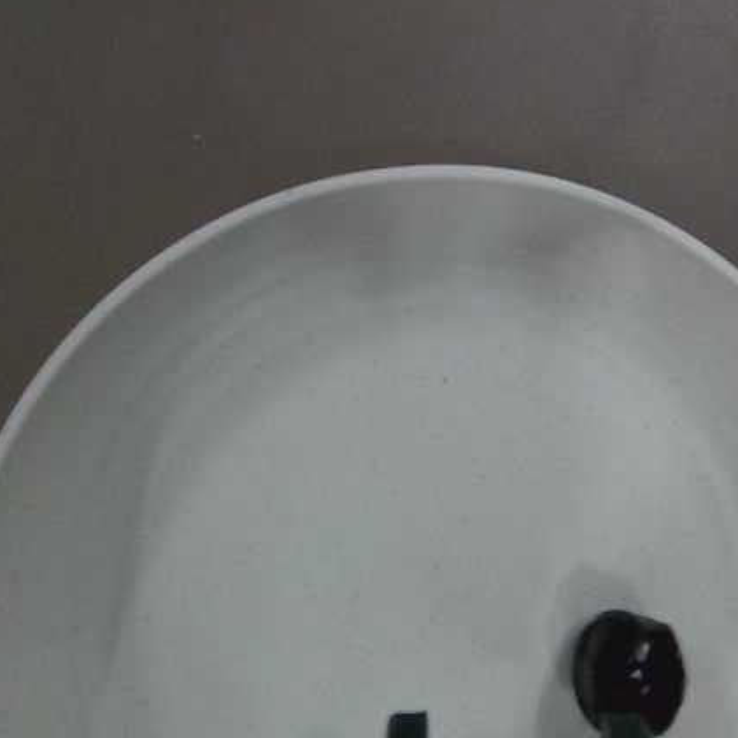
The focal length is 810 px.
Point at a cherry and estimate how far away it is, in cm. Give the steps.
Position in the image: (633, 668)
Edge pixels: (572, 674), (684, 674)
Span in the image = 684 - 572 = 112 px
Physical span ≈ 2.4 cm
Depth = focal length * physical span / span in the image = 810 * 2.4 / 112 = 17.4 cm
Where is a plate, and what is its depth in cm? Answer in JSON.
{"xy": [409, 333], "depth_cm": 19.1}
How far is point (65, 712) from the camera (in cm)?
17.0
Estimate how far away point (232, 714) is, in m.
0.181
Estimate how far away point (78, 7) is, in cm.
19.6
